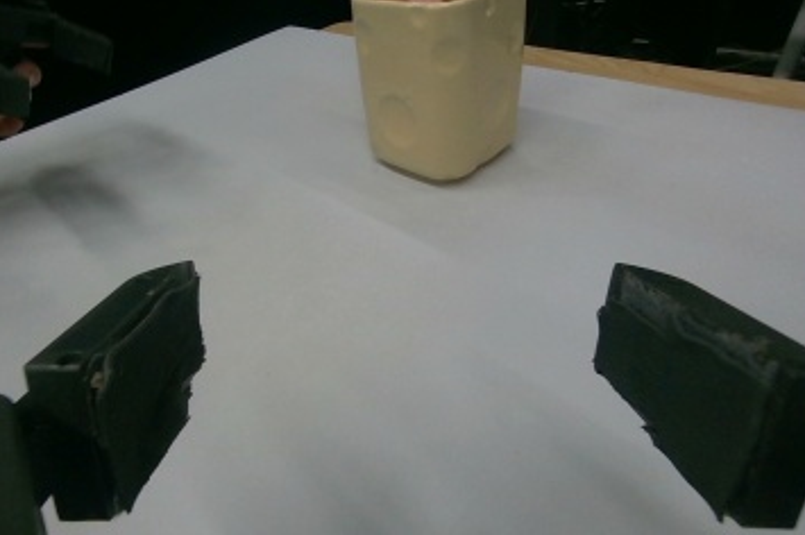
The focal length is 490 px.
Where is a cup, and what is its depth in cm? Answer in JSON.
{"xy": [438, 48], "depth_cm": 25.7}
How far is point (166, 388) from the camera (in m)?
0.078
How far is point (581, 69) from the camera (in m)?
0.466
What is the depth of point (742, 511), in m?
0.066
